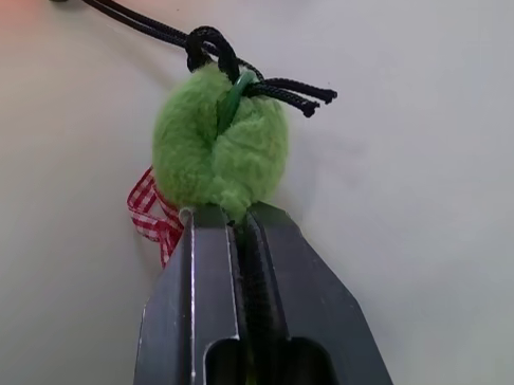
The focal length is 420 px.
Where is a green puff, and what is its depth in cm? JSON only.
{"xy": [233, 169], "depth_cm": 9.4}
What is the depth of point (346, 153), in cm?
11.9
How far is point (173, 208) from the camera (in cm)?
10.5
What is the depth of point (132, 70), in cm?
13.1
